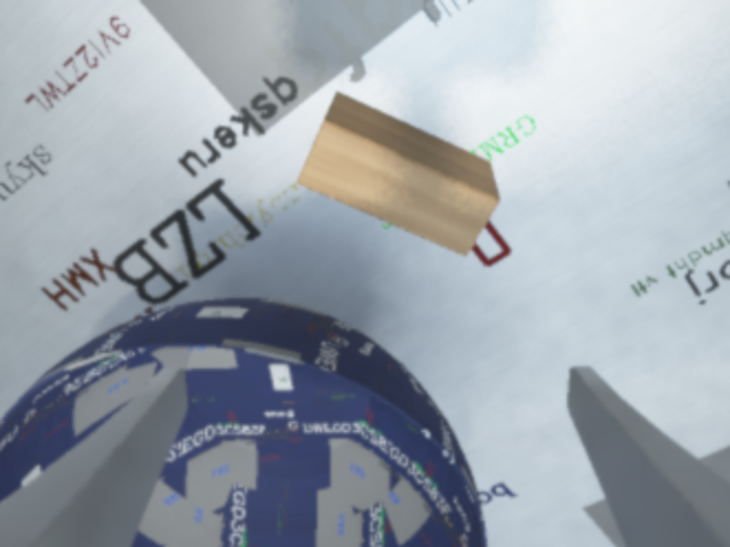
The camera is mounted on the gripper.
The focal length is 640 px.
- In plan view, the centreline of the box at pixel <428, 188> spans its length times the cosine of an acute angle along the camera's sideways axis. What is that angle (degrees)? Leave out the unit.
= 24
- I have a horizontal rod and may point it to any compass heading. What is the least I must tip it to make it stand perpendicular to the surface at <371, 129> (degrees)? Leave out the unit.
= 1
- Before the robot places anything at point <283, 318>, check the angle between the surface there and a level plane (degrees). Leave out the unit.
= 70
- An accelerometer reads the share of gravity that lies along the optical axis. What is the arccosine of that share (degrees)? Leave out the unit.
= 32
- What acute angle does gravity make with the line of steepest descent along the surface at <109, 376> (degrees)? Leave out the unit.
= 35
